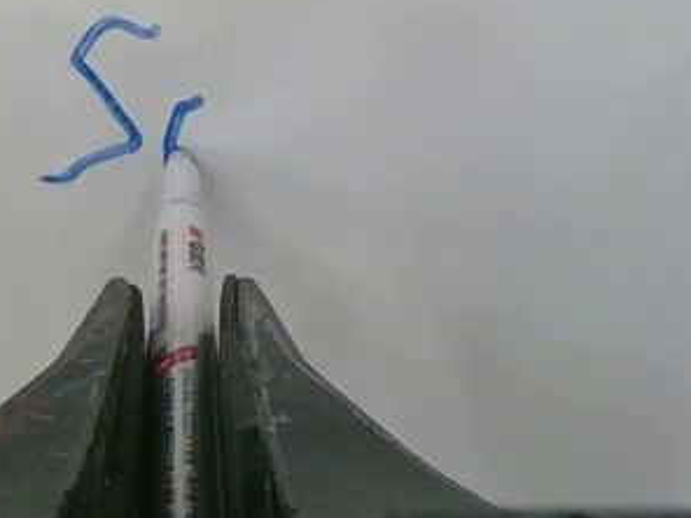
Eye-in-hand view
Which sits in front relative to the camera, the white marker located at 178,211 or the surface at 82,227? Use a full sentence.
Weighing the white marker located at 178,211 against the surface at 82,227 for camera distance, the nearer is the white marker located at 178,211.
What distance separates the surface at 643,194 from the camera? Use a full sentence.
The camera's distance to the surface at 643,194 comes out to 20 cm.
Let me know the depth of the whiteboard located at 675,180. Use a full sentence.
The whiteboard located at 675,180 has a depth from the camera of 19 cm.
What's the distance from my viewpoint to the surface at 229,187? Use a full sentence.
The distance from the camera to the surface at 229,187 is 21 cm.
Along the viewing direction, how far away is the surface at 514,479? Use a full sentence.
From the viewpoint of this photo, the surface at 514,479 is 23 cm away.
From the white marker located at 178,211, how far is the whiteboard located at 675,180? Use a full sentence.
The real-world distance between the white marker located at 178,211 and the whiteboard located at 675,180 is approximately 9 cm.
